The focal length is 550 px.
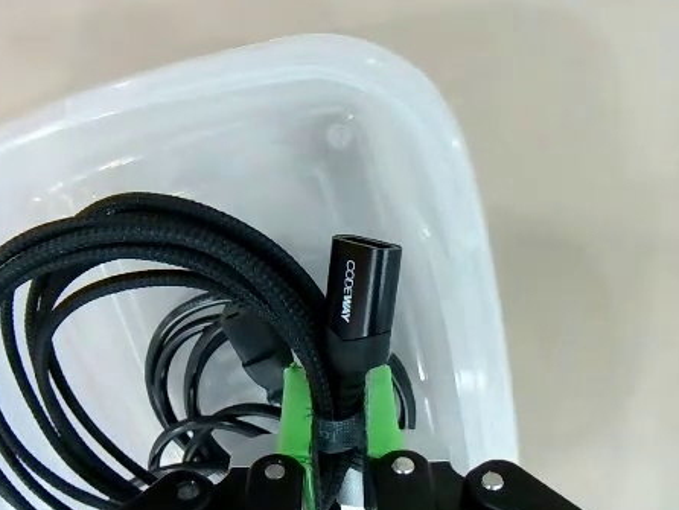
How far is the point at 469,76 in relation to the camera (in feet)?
0.720

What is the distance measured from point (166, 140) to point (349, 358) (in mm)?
146

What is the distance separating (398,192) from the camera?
0.232m

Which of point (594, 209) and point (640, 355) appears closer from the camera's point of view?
point (594, 209)

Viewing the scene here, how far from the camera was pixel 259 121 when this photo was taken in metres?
0.225

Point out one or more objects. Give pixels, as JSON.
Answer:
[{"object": "braided cable", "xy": [86, 282]}, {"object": "clear bin", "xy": [465, 207]}]

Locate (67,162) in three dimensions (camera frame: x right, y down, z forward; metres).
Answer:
(-0.123, -0.042, 0.228)

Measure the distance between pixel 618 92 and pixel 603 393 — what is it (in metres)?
0.161

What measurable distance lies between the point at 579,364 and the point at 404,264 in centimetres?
11.3

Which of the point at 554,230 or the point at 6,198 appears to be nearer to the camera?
the point at 6,198

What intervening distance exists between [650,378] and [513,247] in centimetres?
12.0

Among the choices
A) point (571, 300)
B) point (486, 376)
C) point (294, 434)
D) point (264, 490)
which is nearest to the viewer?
point (264, 490)

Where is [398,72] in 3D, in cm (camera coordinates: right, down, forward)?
(1.3, -4.1, 11.8)

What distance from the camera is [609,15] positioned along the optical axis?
20.3cm

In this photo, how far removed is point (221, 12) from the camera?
0.215 m

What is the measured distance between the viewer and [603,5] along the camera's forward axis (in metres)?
0.201

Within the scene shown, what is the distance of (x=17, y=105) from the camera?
0.771ft

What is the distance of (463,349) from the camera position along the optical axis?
148 mm
